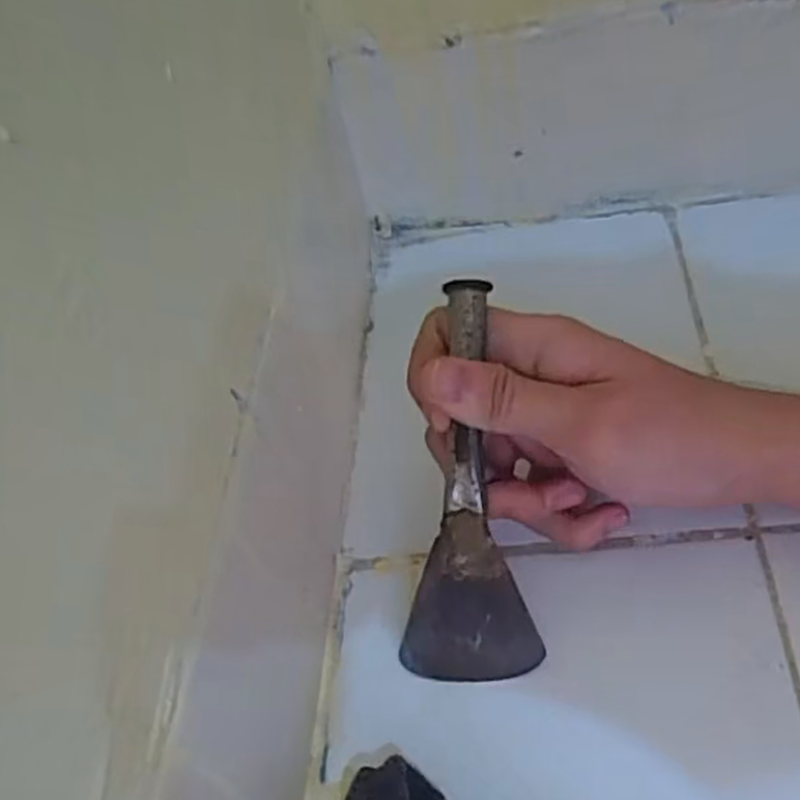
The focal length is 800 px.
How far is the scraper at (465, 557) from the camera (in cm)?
28.9
